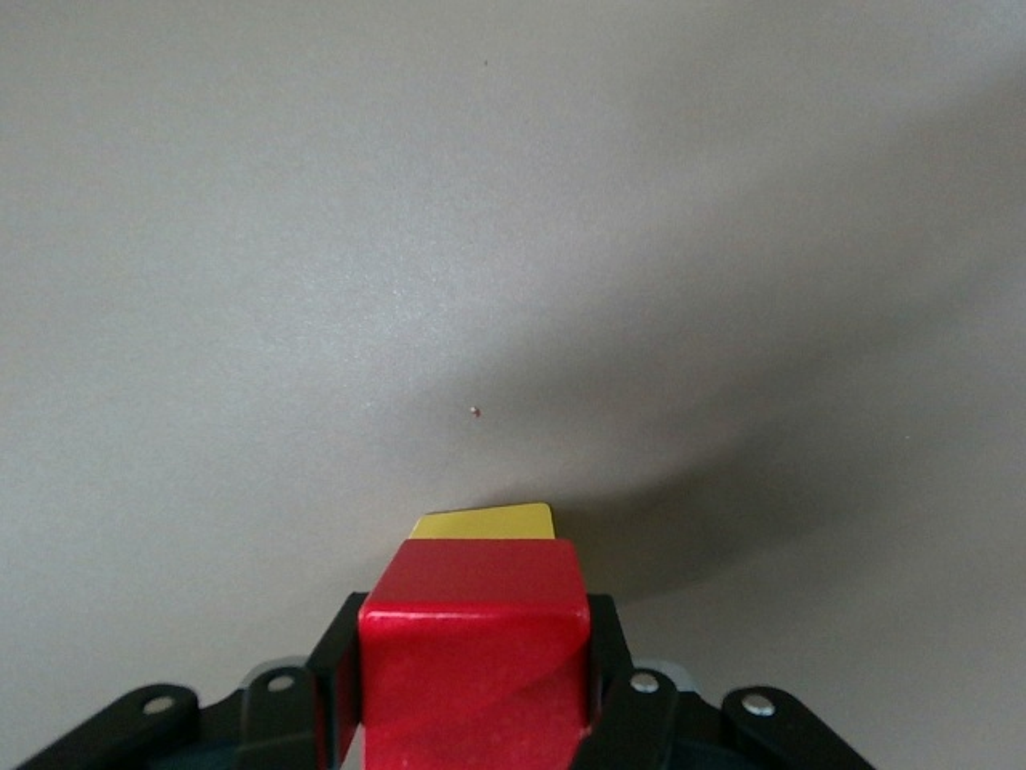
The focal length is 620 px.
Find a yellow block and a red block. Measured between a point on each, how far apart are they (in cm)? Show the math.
Yellow block: at (510, 522), depth ≈ 21.7 cm
Red block: at (475, 626), depth ≈ 12.9 cm
Difference in the image plane ≈ 0.7 cm
Depth difference = 21.7 − 12.9 = 8.8 cm
Distance = √(difference in the image plane² + depth difference²) = √(0.7² + 8.8²) = 8.8 cm
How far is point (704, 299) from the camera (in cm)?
22.5
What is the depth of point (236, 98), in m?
0.218
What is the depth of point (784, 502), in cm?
23.3
